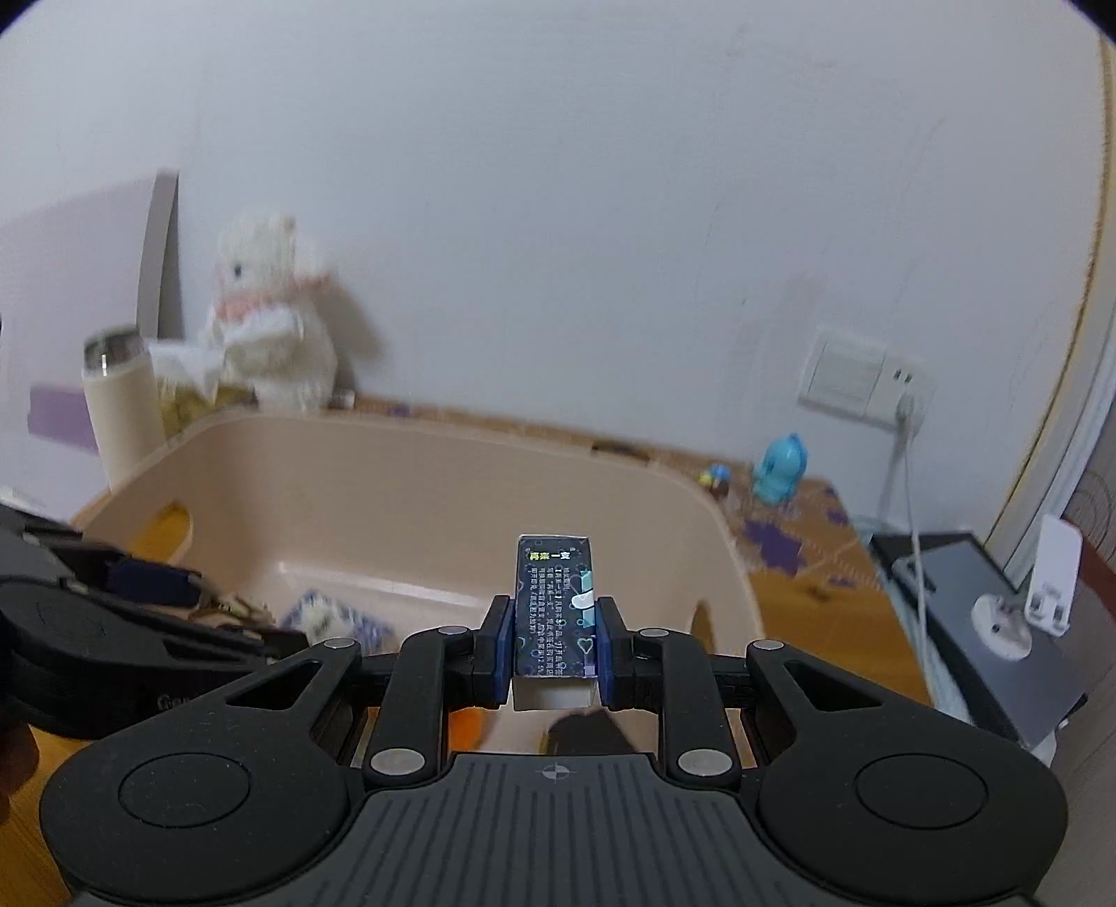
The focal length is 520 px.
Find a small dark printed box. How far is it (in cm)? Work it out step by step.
Pixel: (555, 608)
Endpoints: (514, 606), (593, 607)
Size in the image = sqrt((593 - 514)^2 + (607 - 606)^2) = 79 px
True size ≈ 2.0 cm
Depth = focal length * true size / size in the image = 520 * 2.0 / 79 = 13.2 cm
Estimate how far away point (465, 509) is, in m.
0.295
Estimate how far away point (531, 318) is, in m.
0.515
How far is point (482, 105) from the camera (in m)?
0.398
